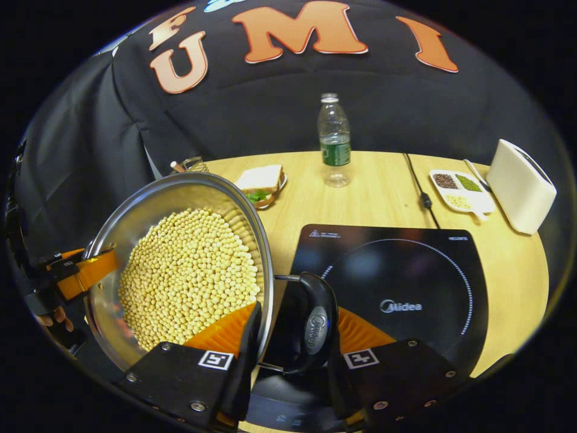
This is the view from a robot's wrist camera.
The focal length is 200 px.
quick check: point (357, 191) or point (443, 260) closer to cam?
Point (443, 260)
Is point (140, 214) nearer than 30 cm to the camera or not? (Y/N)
Y
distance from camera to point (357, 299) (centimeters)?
Approximately 19 cm
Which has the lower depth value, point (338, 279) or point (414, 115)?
Point (338, 279)
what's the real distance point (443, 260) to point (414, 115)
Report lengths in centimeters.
Approximately 48 cm
